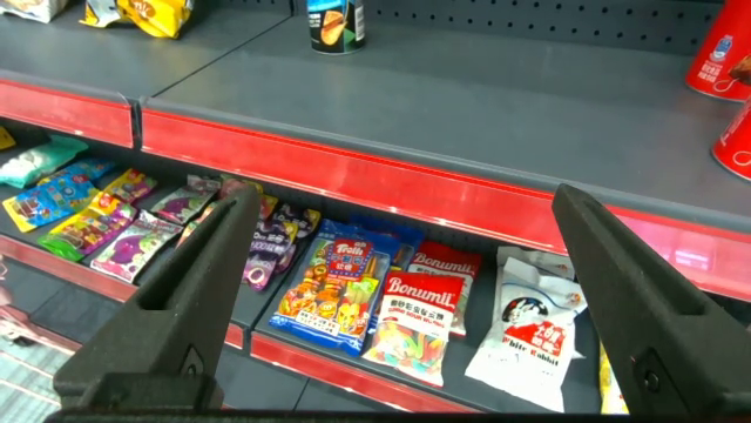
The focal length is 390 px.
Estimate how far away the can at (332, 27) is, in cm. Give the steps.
Real size ~ 5.9 cm
Endpoints: (310, 27), (364, 27)
Size in pixels = 364 - 310 = 54 px
Distance = focal length * real size / size in pixels = 390 * 5.9 / 54 = 42.6 cm
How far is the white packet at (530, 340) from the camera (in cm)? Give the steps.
Real size ~ 19.2 cm
Endpoints: (513, 394), (552, 276)
Size in pixels = sqrt((552 - 513)**2 + (394 - 276)**2) = 124 px
Distance = focal length * real size / size in pixels = 390 * 19.2 / 124 = 60.4 cm
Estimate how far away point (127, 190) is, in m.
0.90
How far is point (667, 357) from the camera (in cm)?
7.3
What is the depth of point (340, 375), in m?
0.61
